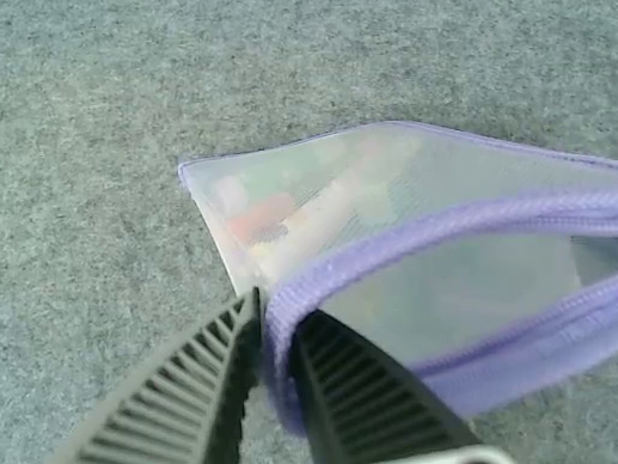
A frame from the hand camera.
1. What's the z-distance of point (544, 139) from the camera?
About 12.4 inches.
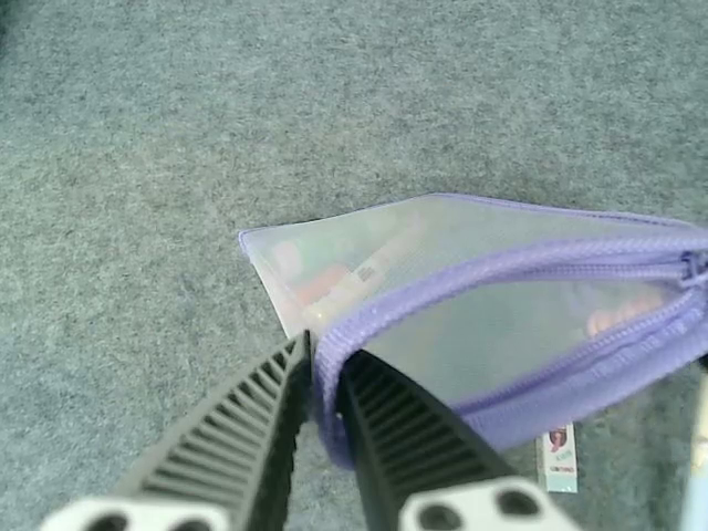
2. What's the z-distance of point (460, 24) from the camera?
About 14.4 inches.
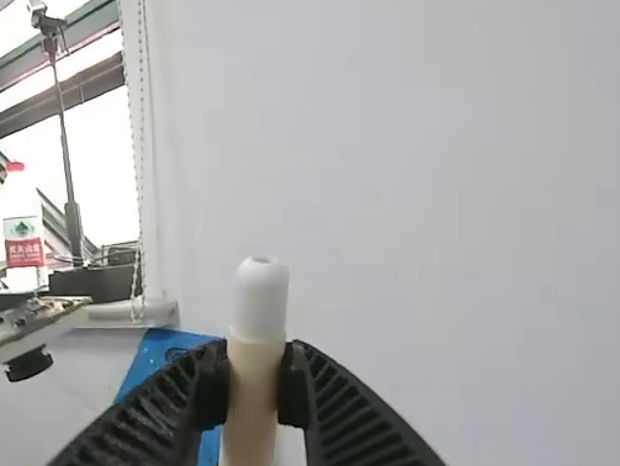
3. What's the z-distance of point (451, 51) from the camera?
About 19.3 inches.
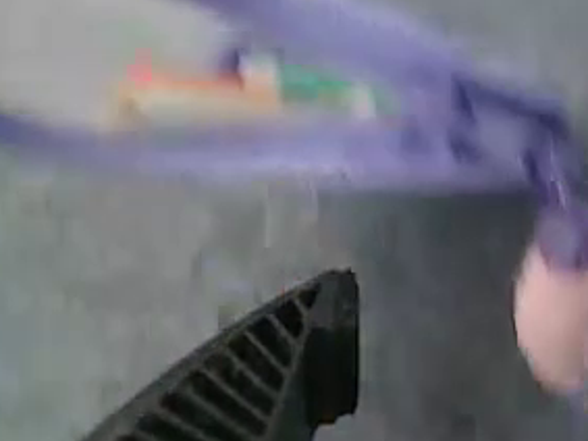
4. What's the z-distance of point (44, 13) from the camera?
About 17.0 inches.
